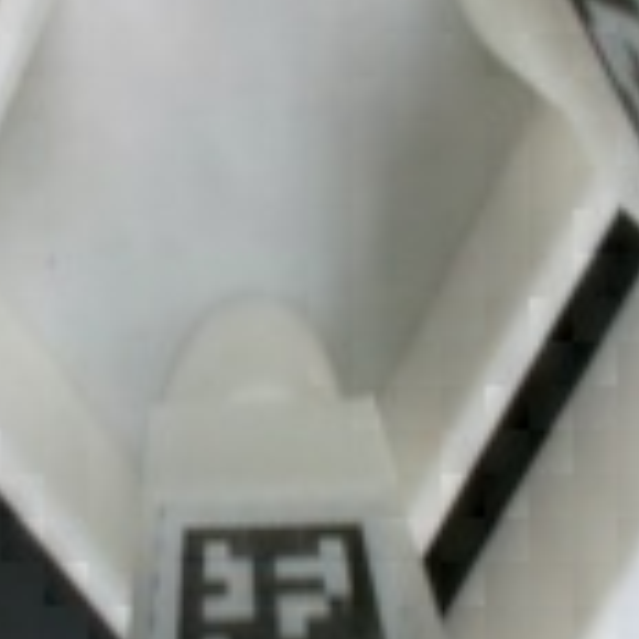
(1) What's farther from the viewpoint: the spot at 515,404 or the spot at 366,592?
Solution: spot at 515,404
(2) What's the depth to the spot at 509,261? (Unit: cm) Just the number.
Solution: 12.9
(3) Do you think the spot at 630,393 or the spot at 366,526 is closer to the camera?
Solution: spot at 366,526
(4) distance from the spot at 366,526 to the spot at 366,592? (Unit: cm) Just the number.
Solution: 0.8
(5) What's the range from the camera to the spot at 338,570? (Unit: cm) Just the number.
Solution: 8.4
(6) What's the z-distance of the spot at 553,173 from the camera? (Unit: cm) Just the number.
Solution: 12.8
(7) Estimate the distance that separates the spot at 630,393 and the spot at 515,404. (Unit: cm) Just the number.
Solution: 1.9
